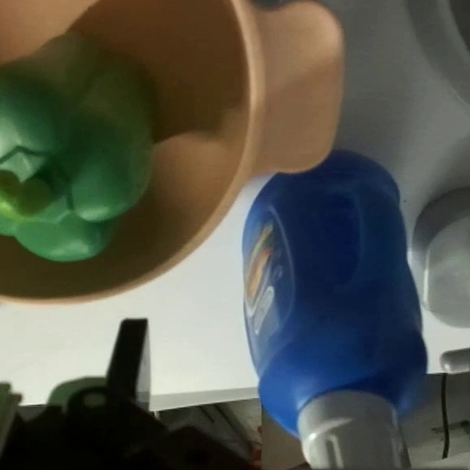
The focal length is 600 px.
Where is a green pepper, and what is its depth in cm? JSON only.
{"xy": [50, 158], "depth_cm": 13.4}
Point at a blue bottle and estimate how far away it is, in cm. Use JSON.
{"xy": [332, 309], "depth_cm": 15.9}
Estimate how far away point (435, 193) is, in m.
0.225
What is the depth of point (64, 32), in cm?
17.3
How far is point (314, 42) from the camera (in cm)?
12.2
